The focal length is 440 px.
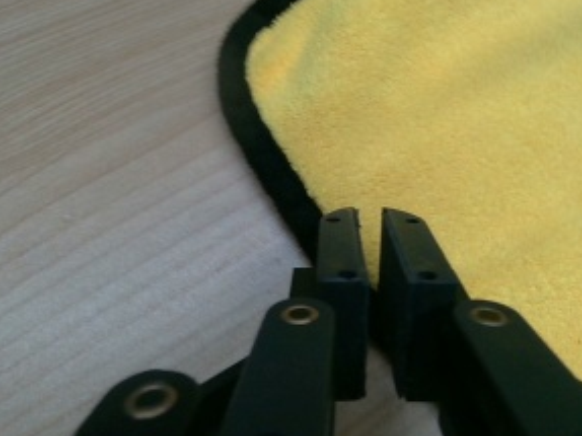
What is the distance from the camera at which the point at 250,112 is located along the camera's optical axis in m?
0.12

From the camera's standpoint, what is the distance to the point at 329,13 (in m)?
0.14

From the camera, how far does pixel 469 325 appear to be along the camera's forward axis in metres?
0.07

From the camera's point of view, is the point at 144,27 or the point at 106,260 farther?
the point at 144,27

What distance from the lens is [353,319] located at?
75 millimetres

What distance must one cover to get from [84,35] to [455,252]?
0.14 m

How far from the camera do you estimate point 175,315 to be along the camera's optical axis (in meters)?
0.11

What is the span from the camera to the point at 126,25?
15.4cm

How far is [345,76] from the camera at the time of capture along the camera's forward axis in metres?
0.13

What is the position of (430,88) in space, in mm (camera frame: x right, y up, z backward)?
(42, 39, -129)

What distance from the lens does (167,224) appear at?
0.400 ft

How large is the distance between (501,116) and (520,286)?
0.183 ft

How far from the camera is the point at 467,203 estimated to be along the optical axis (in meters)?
0.11

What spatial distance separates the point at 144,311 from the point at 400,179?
7.2cm

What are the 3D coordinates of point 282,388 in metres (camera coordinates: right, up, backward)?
(-0.001, -0.022, -0.056)

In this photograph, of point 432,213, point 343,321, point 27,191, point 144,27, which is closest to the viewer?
point 343,321

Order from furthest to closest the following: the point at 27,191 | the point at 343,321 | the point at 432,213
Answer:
the point at 27,191, the point at 432,213, the point at 343,321

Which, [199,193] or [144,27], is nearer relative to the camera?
[199,193]

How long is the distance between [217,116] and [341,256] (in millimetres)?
73

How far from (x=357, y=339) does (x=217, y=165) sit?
0.240ft

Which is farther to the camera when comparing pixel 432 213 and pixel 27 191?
pixel 27 191

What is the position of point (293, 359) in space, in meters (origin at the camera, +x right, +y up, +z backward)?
(0.000, -0.020, -0.061)

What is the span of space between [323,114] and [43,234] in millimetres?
81
